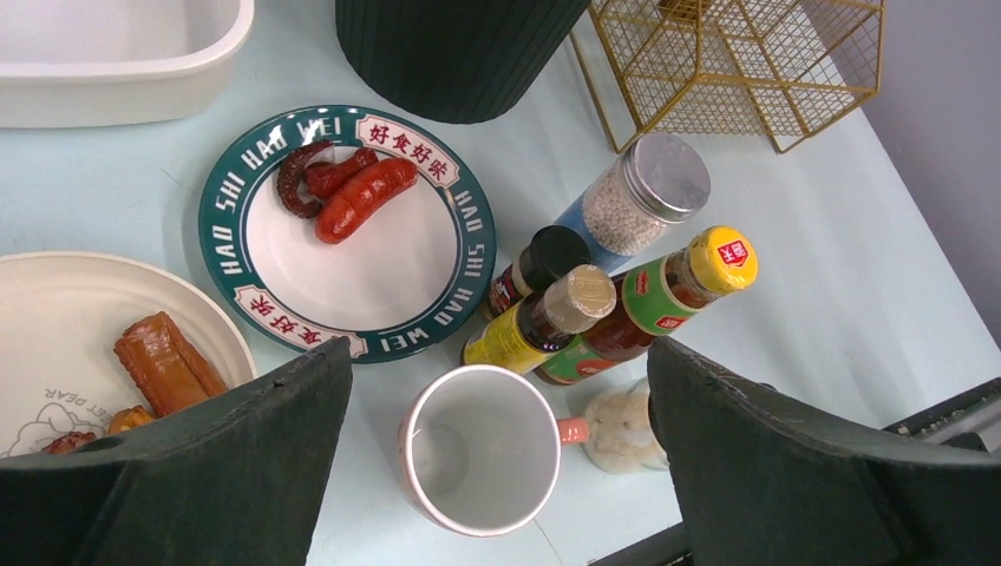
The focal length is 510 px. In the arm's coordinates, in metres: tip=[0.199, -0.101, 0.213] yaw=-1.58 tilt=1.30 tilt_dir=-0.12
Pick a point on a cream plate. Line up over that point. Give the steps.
Cream plate: pixel (72, 307)
Where the gripper would land: (419, 408)
Gap right in the image ≈ -0.184 m
Gap up in the image ≈ 0.060 m
Image right, in the arm's axes = (cos(yaw), sin(yaw)) = (cos(-1.58), sin(-1.58)) = (-0.009, -1.000)
Image up, in the arm's axes = (-sin(yaw), cos(yaw)) = (1.000, -0.009)
Move = gap right × image right + gap up × image up = -0.184 × (-0.009, -1.000) + 0.060 × (1.000, -0.009) = (0.062, 0.183) m
New position = tip + move = (0.199, -0.101) + (0.062, 0.183) = (0.261, 0.082) m
Distance to move = √(0.062² + 0.183²) = 0.193 m
Lined up before the move (within 0.02 m)? 0.193 ≥ 0.02, so no
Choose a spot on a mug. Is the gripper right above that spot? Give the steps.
Mug: pixel (484, 453)
Where the gripper would land: (419, 408)
Gap right in the image ≈ 0.056 m
Gap up in the image ≈ -0.013 m
Image right, in the arm's axes = (cos(yaw), sin(yaw)) = (cos(-1.58), sin(-1.58)) = (-0.009, -1.000)
Image up, in the arm's axes = (-sin(yaw), cos(yaw)) = (1.000, -0.009)
Move = gap right × image right + gap up × image up = 0.056 × (-0.009, -1.000) + (-0.013) × (1.000, -0.009) = (-0.014, -0.056) m
New position = tip + move = (0.199, -0.101) + (-0.014, -0.056) = (0.185, -0.157) m
Distance to move = √((-0.014)² + (-0.056)²) = 0.058 m
Lined up (within 0.02 m)? 0.058 ≥ 0.02, so no
